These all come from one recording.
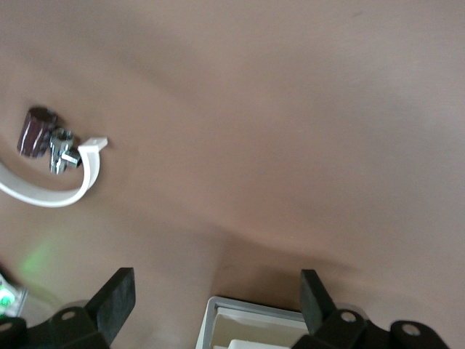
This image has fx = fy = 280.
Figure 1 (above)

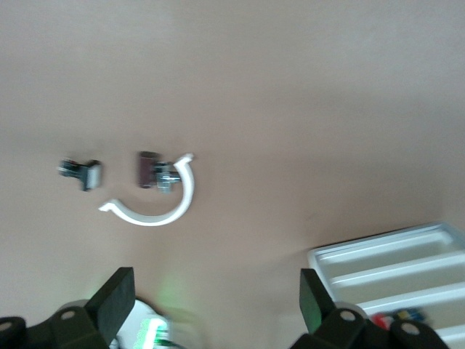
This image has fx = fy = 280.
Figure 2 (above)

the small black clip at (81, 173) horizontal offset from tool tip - left 25 cm
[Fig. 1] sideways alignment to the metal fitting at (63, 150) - left 20 cm
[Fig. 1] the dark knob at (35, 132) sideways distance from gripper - left 22 cm
